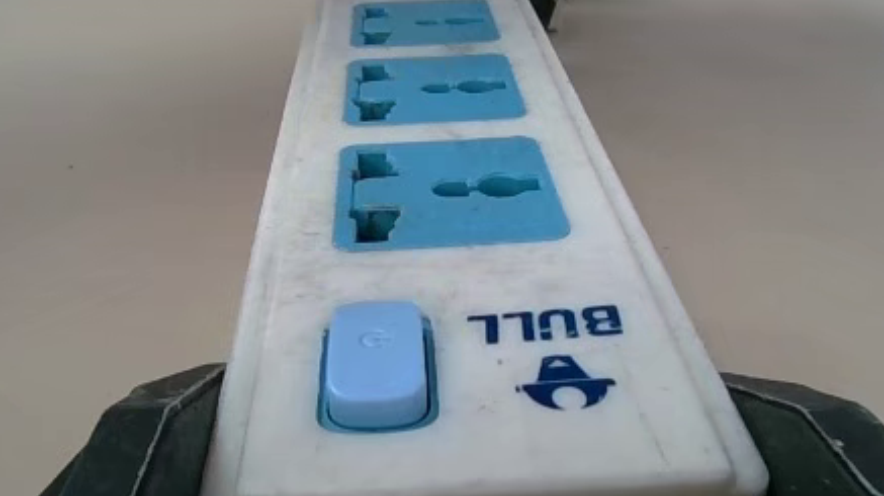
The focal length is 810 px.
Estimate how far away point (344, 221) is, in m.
0.11
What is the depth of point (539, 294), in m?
0.10
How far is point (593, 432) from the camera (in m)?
0.08
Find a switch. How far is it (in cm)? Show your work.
Position in the image: (377, 369)
Opposite edges: (326, 365), (425, 365)
Span in pixels = 425 − 326 = 99 px
True span ≈ 1.0 cm
Distance = focal length × true span / span in pixels = 810 × 1.0 / 99 = 8.2 cm
